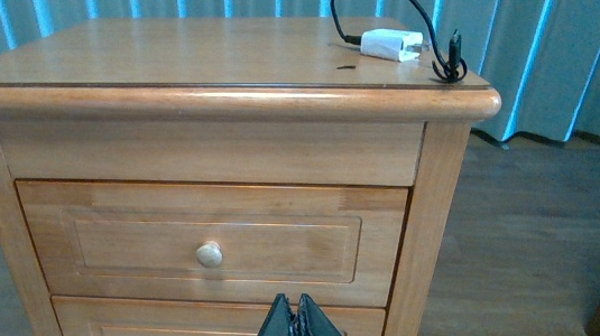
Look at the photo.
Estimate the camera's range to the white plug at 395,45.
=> 16.3 inches
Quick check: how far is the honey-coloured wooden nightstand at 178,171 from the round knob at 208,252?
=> 3.3 inches
